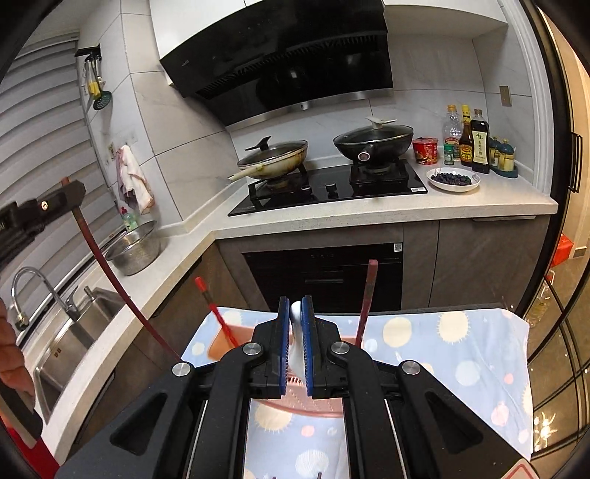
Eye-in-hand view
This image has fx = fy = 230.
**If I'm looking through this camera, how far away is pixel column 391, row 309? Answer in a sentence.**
The depth is 855 millimetres.

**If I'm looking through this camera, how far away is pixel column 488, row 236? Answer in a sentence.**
The depth is 550 millimetres.

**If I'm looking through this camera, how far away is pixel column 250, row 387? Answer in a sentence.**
The depth is 61 millimetres.

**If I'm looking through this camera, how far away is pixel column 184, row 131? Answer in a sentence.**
The depth is 850 millimetres.

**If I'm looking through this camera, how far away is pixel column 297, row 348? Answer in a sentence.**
The depth is 113 millimetres.

